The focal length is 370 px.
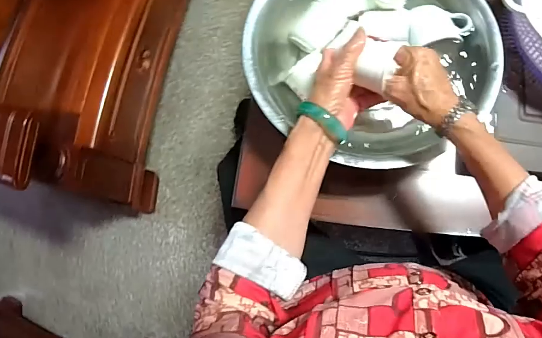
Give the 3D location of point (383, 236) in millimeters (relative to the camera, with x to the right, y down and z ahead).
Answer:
(317, 200, 1027)

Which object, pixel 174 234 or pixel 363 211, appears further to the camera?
pixel 174 234

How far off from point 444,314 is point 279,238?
0.17 metres

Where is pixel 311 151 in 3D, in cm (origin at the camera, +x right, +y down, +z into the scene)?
(4.1, -1.8, 37.6)

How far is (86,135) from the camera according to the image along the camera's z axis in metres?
0.84

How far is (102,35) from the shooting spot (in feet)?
2.85

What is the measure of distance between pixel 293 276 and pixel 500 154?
0.766ft

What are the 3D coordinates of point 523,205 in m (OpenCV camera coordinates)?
(0.226, 0.040, 0.280)

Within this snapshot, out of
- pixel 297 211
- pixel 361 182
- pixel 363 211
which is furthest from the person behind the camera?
pixel 361 182

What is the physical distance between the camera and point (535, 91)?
46.1 centimetres

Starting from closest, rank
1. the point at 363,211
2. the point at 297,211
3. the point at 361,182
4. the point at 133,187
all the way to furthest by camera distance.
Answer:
1. the point at 297,211
2. the point at 363,211
3. the point at 361,182
4. the point at 133,187

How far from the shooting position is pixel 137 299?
1100 mm

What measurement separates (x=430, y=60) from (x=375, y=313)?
25.6cm

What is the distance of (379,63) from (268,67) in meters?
0.18

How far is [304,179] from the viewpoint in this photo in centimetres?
37.5

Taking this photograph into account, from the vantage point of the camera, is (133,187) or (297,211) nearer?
(297,211)

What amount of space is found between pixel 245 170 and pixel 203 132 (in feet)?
2.03

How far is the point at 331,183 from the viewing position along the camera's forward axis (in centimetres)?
67.8

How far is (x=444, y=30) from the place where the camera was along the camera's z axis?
45.5cm

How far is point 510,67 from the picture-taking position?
0.49m

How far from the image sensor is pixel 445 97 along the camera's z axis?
1.103ft

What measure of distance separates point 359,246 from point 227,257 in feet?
2.56
